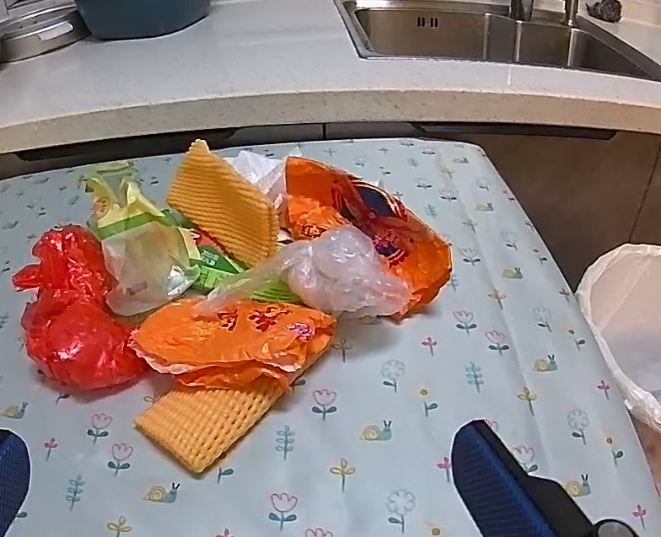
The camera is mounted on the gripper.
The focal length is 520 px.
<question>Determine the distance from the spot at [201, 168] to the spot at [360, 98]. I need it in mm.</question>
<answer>243</answer>
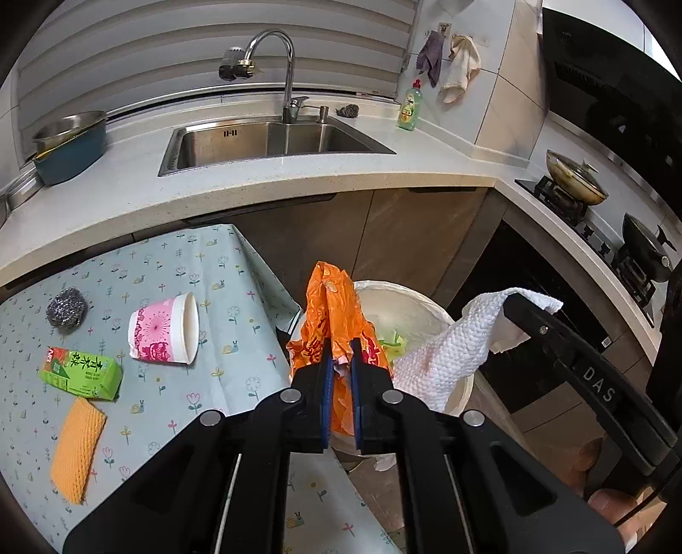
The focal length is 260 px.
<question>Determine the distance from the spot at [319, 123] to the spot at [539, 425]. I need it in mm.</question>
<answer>1488</answer>
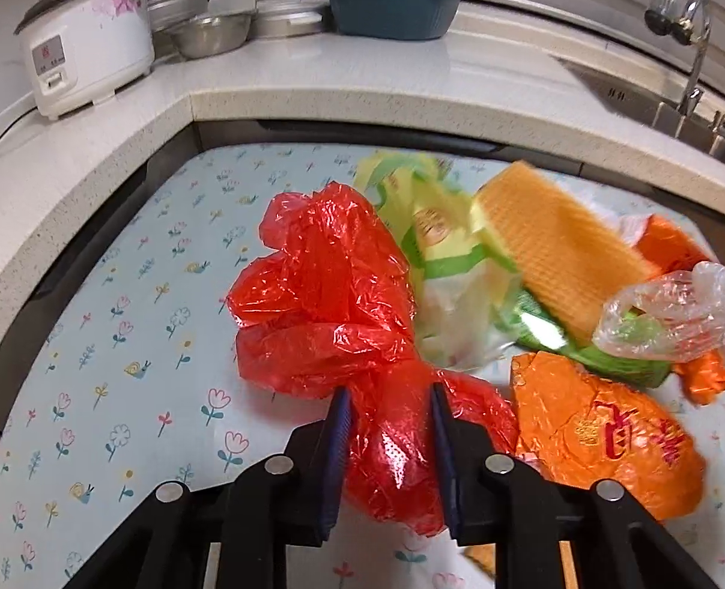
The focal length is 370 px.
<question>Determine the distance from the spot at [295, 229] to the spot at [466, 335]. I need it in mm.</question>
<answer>100</answer>
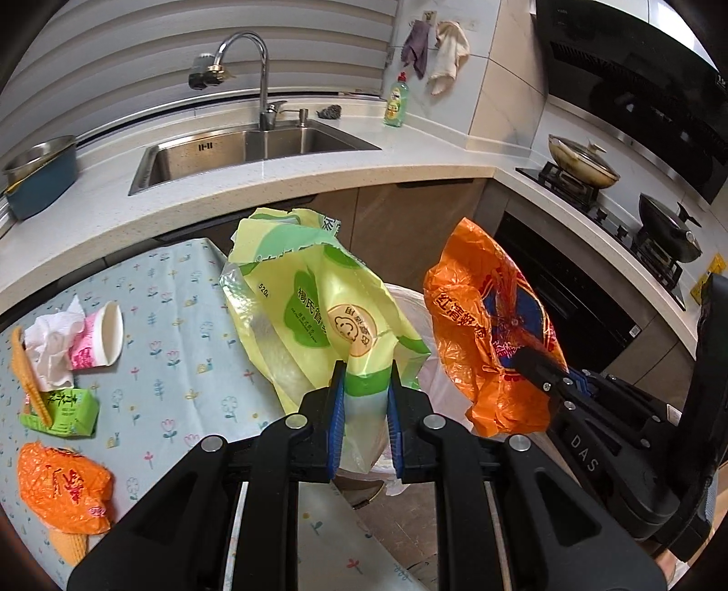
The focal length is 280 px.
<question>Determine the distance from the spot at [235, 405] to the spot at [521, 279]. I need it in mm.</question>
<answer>251</answer>
